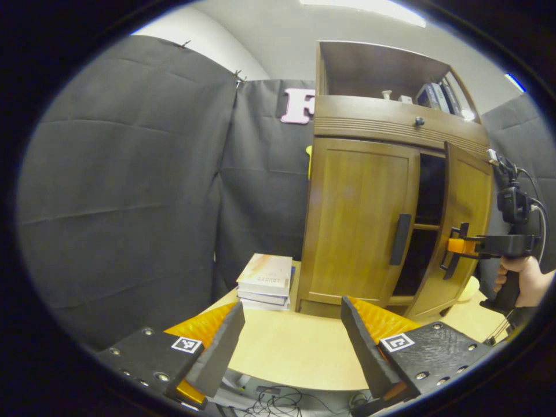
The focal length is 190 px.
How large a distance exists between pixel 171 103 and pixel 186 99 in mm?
109

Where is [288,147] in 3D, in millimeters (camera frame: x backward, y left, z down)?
(-1058, -57, -416)

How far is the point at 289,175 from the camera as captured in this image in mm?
1058

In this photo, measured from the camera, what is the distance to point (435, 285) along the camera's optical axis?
387 millimetres

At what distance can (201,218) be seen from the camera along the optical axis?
913 millimetres

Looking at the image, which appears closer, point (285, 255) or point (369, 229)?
point (369, 229)

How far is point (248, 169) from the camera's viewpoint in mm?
1071

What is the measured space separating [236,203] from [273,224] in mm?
266

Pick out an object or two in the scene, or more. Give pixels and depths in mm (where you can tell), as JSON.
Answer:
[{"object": "wooden shoe cabinet", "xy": [384, 220], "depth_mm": 434}, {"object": "dark upright handle", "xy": [401, 238], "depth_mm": 393}, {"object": "light wooden table", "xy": [291, 353]}]

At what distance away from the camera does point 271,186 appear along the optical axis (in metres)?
1.07

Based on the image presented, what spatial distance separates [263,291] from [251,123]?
108.8 cm

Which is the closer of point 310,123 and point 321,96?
point 321,96

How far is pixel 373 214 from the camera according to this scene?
0.44 metres

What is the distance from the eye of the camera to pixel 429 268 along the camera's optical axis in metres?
0.40

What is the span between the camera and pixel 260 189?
3.526ft

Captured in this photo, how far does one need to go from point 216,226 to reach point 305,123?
90.8cm

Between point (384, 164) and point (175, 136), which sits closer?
point (384, 164)

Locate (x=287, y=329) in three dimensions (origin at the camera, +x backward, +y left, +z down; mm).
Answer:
(-508, -24, 474)
